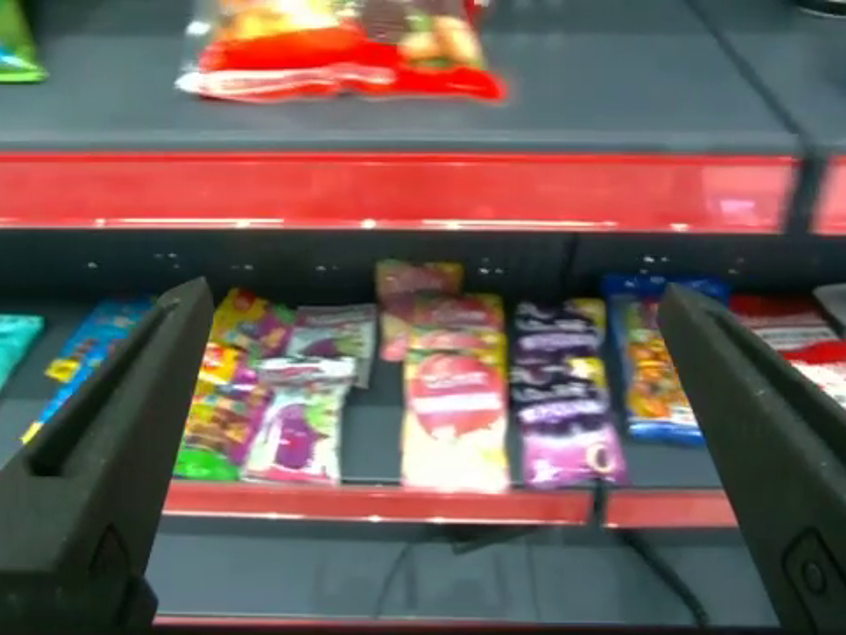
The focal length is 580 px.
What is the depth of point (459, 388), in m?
0.660
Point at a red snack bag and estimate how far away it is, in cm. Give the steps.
Location: (288, 50)
Opposite edges: (198, 51), (482, 51)
Apparent span = 482 - 198 = 284 px
Real span ≈ 16.7 cm
Depth = focal length × real span / apparent span = 580 × 16.7 / 284 = 34.1 cm
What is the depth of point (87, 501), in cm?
7.4
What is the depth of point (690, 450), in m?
0.642
